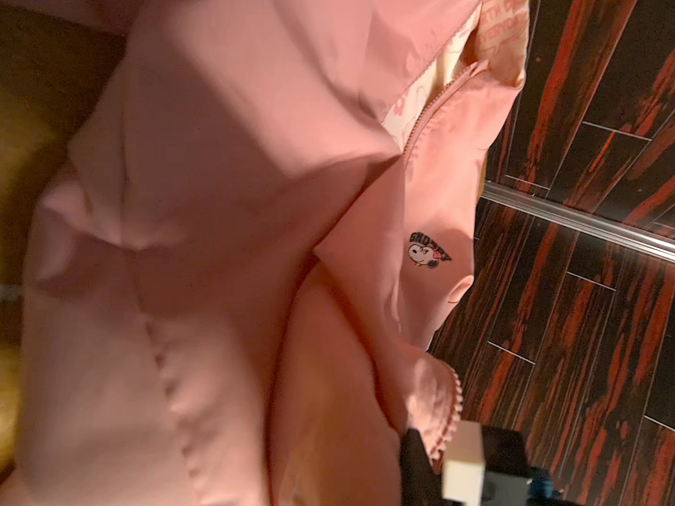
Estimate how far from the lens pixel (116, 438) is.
9.1cm
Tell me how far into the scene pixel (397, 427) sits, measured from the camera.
8.7cm
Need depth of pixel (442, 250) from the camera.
33.7cm
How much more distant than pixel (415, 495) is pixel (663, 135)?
36.1cm
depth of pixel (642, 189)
53.2cm
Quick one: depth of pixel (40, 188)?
9.7cm
